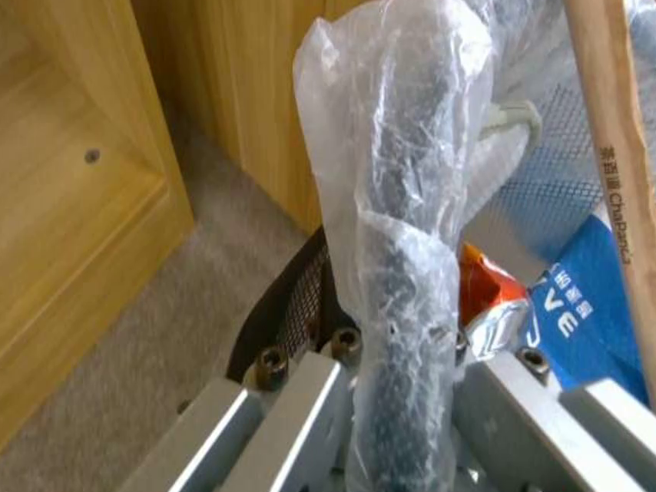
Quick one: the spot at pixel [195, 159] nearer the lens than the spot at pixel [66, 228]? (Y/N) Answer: N
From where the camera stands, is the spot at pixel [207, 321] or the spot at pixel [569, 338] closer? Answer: the spot at pixel [569, 338]
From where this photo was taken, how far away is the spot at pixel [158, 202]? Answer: 401 millimetres
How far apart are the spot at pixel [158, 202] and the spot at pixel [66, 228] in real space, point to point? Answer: 84 millimetres
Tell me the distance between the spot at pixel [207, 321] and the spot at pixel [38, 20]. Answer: 284 millimetres
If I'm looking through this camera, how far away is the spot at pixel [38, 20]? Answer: 379 millimetres
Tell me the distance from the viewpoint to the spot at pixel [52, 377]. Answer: 382 millimetres
